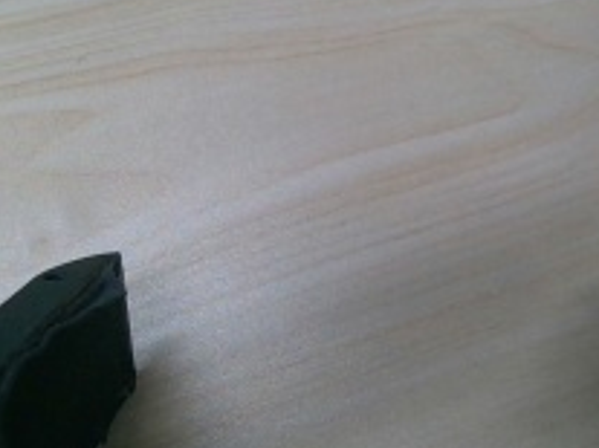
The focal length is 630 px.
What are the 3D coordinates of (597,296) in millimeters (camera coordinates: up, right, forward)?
(-14, 57, 115)

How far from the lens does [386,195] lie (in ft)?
0.416

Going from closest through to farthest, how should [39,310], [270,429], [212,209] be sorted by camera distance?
[39,310] < [270,429] < [212,209]

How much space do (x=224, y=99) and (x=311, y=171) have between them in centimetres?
2.7

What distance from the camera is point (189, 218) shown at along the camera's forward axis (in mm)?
126

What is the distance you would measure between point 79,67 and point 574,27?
0.114 metres

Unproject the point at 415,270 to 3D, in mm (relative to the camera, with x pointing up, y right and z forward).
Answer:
(-9, 22, 119)

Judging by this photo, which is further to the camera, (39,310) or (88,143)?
(88,143)

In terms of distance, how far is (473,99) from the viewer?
0.449ft

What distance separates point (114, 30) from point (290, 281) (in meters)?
0.076

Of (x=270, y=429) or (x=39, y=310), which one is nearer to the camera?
(x=39, y=310)

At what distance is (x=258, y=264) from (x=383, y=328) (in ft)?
0.088

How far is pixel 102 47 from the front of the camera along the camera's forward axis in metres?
0.149

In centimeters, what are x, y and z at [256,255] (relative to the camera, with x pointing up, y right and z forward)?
(-0.6, -0.8, 12.2)

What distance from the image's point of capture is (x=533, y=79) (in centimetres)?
13.9

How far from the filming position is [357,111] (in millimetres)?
137

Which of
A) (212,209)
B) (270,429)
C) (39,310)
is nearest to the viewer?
(39,310)

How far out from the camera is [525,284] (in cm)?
11.7

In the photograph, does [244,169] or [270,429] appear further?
[244,169]

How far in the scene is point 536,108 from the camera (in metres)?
0.135

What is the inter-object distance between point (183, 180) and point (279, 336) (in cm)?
3.9

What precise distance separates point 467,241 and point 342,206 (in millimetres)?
25

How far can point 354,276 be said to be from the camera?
0.120m
